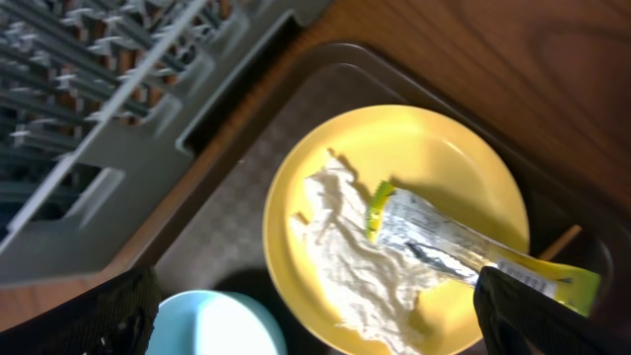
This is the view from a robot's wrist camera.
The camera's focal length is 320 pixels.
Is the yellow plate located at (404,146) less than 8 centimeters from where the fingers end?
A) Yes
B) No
B)
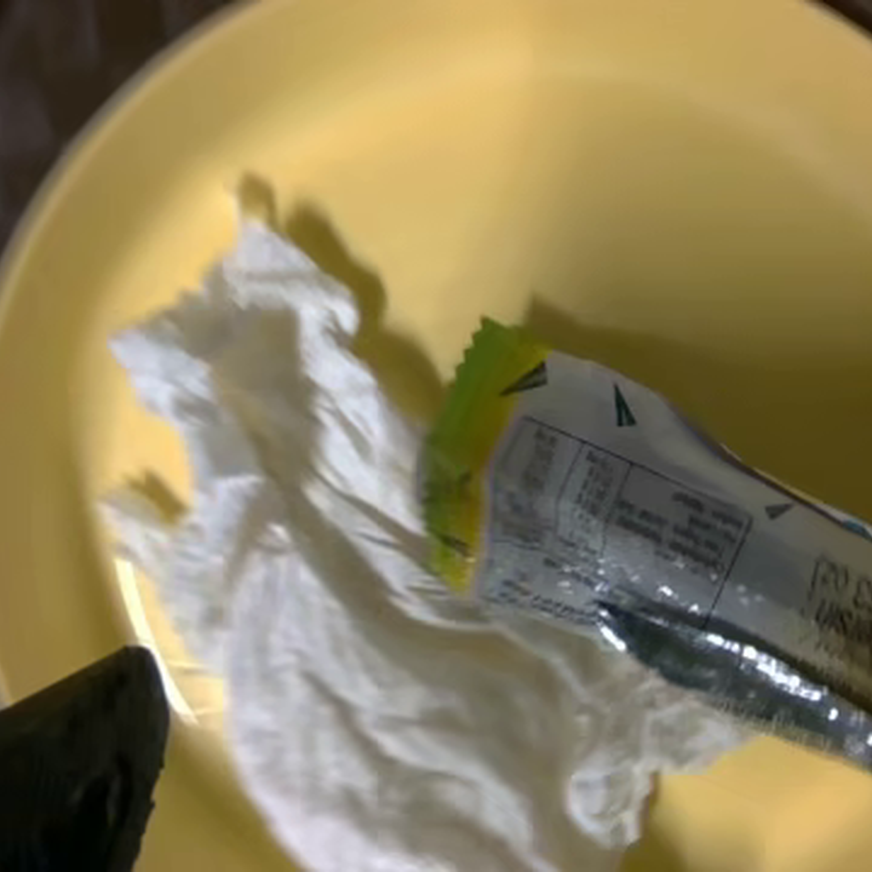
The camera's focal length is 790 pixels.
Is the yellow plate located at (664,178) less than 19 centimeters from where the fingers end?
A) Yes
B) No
A)
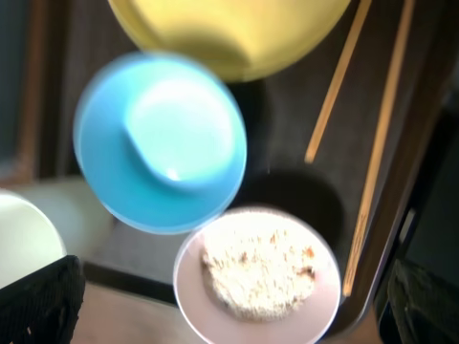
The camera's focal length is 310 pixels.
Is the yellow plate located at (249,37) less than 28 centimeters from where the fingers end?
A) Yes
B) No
A)
